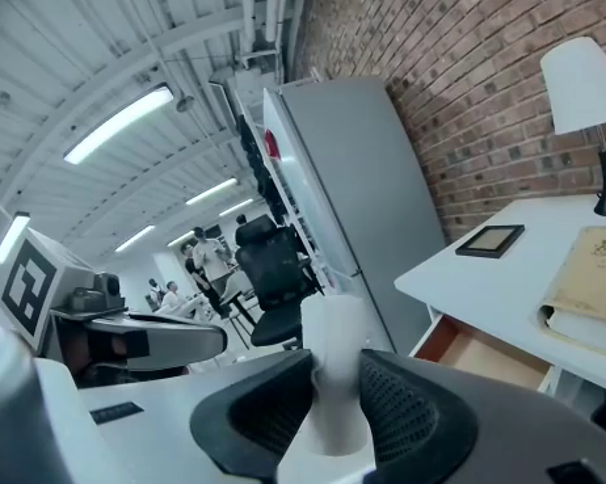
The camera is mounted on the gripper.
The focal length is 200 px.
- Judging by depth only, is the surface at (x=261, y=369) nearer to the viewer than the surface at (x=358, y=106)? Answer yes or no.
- Yes
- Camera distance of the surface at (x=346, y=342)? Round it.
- Around 10 cm
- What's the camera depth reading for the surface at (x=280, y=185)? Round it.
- Around 126 cm
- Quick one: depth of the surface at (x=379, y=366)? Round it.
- Around 8 cm
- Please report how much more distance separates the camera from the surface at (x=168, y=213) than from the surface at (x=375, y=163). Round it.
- Around 303 cm
